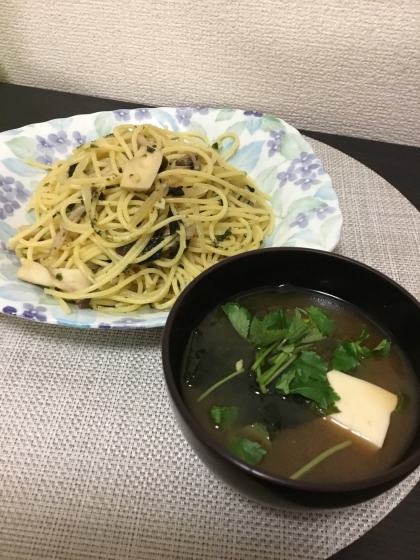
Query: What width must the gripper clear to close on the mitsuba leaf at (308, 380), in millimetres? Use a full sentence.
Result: Edge to edge, the mitsuba leaf at (308, 380) spans 20 mm.
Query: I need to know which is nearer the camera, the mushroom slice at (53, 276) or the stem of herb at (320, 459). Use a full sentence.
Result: For the mushroom slice at (53, 276) versus the stem of herb at (320, 459), closer to the camera is the stem of herb.
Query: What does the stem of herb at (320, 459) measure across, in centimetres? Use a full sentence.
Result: The stem of herb at (320, 459) measures 0.3 cm across.
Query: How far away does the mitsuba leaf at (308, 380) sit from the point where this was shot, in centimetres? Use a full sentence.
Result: The mitsuba leaf at (308, 380) is at a depth of 31.0 cm.
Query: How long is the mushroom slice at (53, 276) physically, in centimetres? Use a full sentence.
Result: The true length of the mushroom slice at (53, 276), not its pixel size, is 4.4 cm.
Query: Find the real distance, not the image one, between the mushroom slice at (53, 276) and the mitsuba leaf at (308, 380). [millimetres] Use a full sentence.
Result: The distance from the mushroom slice at (53, 276) to the mitsuba leaf at (308, 380) is 176 mm.
